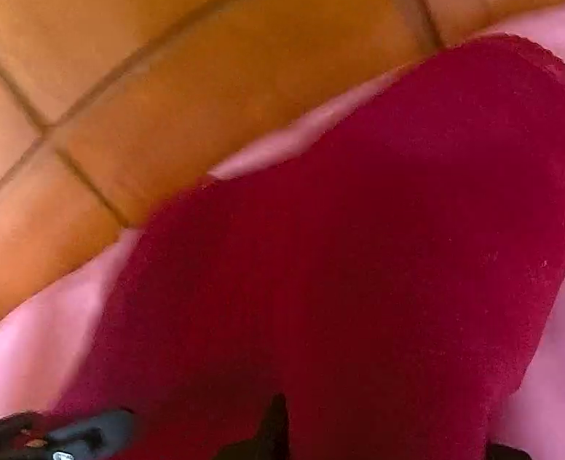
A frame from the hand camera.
Question: Measure pixel (364,16) to pixel (70,446), straight line. I need it in millimetres. Roughly is fine.
Answer: 383 mm

Question: Measure pixel (227,14) to pixel (369,73), straight line. I need it in millimetres. Roughly is fine.
Answer: 144 mm

Question: Measure pixel (94,394) to pixel (316,67), straight line. I need it in millimetres. Roughly is fine.
Answer: 333 mm

Question: Has pixel (70,446) got more than 300 mm of space between it and the camera?
Answer: no

Question: Is it the case that pixel (77,216) is closer to the camera than pixel (316,67)?
Answer: no

Question: Which has the larger depth value, pixel (94,394) or pixel (227,14)?
Answer: pixel (227,14)

